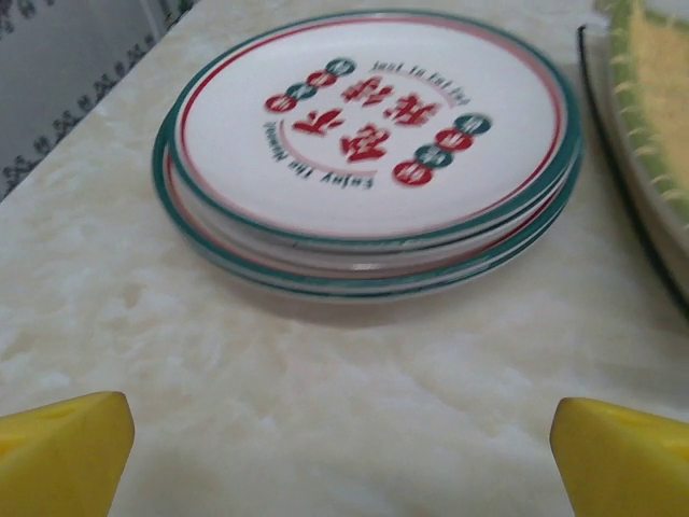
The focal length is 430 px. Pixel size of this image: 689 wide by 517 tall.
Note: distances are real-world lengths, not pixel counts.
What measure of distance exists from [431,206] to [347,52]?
0.129 m

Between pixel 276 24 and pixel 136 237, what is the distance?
0.235 m

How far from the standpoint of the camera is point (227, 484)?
0.137 metres

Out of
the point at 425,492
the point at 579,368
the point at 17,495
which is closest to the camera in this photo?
the point at 17,495

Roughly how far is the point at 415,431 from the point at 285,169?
0.117 m

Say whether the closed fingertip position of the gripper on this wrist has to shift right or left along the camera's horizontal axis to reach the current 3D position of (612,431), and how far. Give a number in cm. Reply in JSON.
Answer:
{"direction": "right", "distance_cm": 4.9}

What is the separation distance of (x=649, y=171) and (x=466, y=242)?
0.256ft

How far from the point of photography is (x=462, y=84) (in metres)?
0.212

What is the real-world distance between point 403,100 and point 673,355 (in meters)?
0.156

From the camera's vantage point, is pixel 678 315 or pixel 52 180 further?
pixel 52 180

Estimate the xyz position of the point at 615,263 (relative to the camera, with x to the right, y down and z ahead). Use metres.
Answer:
(0.118, 0.001, 0.178)

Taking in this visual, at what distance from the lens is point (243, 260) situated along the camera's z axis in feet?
0.516

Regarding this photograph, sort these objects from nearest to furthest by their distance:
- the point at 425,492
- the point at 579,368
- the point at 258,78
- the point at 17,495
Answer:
the point at 17,495 → the point at 425,492 → the point at 579,368 → the point at 258,78

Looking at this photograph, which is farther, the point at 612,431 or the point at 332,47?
the point at 332,47

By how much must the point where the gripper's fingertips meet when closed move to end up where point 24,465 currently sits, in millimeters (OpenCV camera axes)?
(-49, -3, -29)

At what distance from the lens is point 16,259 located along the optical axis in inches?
8.13

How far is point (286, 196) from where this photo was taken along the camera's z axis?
173 mm

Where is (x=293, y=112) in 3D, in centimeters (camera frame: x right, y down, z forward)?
(-2.2, -7.4, 21.0)

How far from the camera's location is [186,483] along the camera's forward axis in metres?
0.138

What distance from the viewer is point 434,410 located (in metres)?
0.146

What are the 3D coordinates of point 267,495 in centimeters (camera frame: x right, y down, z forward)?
(-2.2, 7.5, 13.4)

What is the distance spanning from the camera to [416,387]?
0.152 meters

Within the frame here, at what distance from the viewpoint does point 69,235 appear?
0.214 m

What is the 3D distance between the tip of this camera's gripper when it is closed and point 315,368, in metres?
0.066

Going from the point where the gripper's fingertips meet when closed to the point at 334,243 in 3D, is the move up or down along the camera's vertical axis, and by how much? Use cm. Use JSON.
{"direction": "up", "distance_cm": 4.0}

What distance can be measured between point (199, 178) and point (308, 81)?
94mm

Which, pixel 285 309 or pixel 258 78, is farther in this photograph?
pixel 258 78
